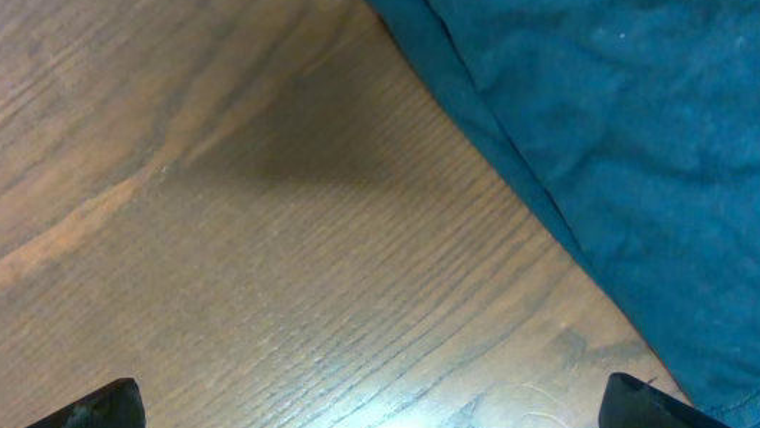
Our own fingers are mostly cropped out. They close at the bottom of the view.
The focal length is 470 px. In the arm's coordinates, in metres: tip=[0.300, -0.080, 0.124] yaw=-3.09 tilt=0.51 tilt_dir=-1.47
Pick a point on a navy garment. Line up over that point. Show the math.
Navy garment: pixel (660, 134)
Spot straight below the gripper: (376, 338)
Gap right in the picture ≈ 0.139 m
Gap up in the picture ≈ 0.101 m
Picture right, in the arm's axes = (cos(yaw), sin(yaw)) = (cos(-3.09), sin(-3.09)) = (-0.999, -0.052)
Picture up, in the arm's axes = (-sin(yaw), cos(yaw)) = (0.052, -0.999)
Move = gap right · picture right + gap up · picture up = 0.139 · (-0.999, -0.052) + 0.101 · (0.052, -0.999) = (-0.134, -0.108) m
Goal = tip + move = (0.300, -0.080) + (-0.134, -0.108) = (0.166, -0.188) m
Distance to move = √((-0.134)² + (-0.108)²) = 0.172 m
Lined up before moving (within 0.02 m)? 0.172 ≥ 0.02, so no
